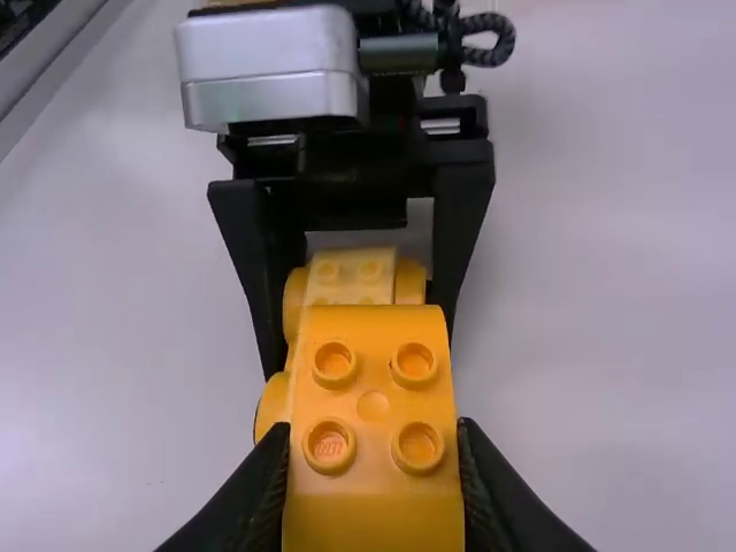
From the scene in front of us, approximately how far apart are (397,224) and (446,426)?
5.27 inches

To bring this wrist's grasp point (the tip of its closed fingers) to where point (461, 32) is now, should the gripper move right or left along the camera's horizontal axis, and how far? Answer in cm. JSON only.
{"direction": "right", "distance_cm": 2.2}

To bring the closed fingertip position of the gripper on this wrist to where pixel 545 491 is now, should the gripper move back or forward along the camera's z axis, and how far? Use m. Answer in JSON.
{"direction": "forward", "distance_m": 0.057}

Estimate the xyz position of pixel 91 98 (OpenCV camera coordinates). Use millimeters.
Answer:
(-217, -143, 348)

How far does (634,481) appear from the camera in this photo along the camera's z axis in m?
0.150

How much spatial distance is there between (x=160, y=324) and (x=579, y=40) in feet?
1.055

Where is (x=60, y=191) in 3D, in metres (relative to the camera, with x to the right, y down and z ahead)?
(-0.197, -0.057, 0.285)

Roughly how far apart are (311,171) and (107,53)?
350 mm

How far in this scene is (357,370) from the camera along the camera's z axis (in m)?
0.090

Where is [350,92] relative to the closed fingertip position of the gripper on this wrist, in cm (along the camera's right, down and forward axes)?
(-0.5, -7.8, 0.7)

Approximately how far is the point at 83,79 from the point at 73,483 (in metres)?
0.334

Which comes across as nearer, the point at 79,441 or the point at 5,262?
the point at 79,441

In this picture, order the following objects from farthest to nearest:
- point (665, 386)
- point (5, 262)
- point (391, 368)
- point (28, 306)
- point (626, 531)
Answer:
point (5, 262), point (28, 306), point (665, 386), point (626, 531), point (391, 368)

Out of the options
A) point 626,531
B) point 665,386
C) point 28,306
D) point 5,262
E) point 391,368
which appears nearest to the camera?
point 391,368

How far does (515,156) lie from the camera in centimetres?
24.9

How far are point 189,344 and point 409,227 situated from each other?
119mm

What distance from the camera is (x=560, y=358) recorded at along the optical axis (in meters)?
0.179

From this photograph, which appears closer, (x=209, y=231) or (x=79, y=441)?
(x=79, y=441)

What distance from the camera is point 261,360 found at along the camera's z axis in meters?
0.181

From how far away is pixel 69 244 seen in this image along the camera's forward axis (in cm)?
25.5

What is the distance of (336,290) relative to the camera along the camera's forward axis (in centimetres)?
16.3

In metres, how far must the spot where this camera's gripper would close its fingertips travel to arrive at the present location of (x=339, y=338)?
0.024

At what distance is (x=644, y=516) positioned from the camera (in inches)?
5.68

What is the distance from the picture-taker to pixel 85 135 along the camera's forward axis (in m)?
0.319

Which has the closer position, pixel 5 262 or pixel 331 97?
pixel 331 97

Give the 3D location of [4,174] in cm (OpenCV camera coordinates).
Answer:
(-24.9, -7.3, 30.4)

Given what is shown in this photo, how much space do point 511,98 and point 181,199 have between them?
0.211 m
